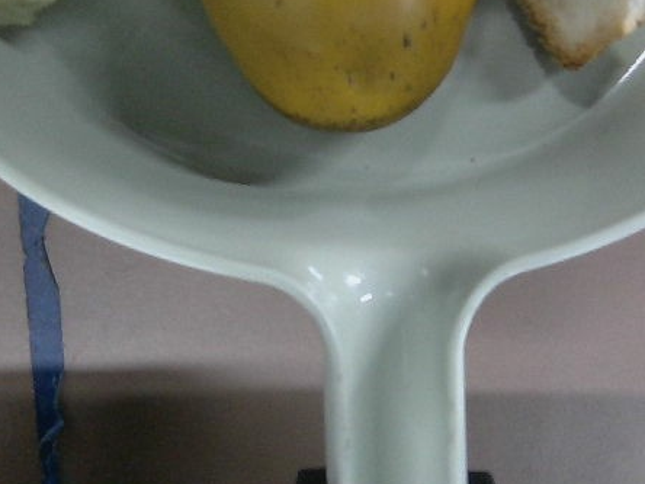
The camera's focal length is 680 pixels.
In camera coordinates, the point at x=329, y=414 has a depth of 14.2 cm.
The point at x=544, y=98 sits 18.3 cm from the camera.
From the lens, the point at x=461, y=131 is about 18.4 cm away.
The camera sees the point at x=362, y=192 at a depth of 17.8 cm.
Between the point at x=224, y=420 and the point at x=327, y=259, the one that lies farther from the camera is the point at x=224, y=420.
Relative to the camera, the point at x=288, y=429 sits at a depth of 22.9 cm.
